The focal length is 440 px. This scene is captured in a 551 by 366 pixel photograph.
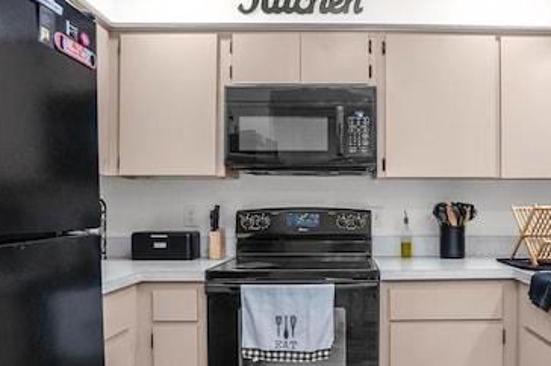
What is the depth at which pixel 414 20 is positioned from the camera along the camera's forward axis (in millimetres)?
2124

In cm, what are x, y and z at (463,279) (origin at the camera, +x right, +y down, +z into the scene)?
(84, 43, 181)

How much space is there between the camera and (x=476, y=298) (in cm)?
180

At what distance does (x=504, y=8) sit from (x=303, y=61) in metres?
1.04

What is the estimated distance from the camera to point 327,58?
2207 millimetres

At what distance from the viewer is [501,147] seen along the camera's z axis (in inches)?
81.6

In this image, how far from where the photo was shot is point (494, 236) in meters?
2.32

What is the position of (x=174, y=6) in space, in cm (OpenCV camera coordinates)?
(-47, -87, 235)

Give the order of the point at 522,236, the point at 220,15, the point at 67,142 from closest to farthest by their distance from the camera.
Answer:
the point at 67,142
the point at 522,236
the point at 220,15

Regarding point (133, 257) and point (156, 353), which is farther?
point (133, 257)

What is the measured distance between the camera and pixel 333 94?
2.11 m

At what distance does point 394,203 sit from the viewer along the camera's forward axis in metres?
2.40

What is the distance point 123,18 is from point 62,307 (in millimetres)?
1780

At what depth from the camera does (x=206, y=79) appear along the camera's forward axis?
2.32 m

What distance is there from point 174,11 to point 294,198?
1117 mm

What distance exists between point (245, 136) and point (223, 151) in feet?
0.54

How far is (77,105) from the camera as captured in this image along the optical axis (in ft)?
3.53

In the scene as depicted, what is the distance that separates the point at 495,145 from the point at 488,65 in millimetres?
407

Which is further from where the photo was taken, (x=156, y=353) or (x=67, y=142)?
(x=156, y=353)

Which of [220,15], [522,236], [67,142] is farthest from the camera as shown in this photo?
[220,15]

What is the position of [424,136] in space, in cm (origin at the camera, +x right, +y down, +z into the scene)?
(76, -23, 213)

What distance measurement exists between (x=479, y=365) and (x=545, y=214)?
78 cm

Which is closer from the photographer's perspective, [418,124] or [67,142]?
[67,142]
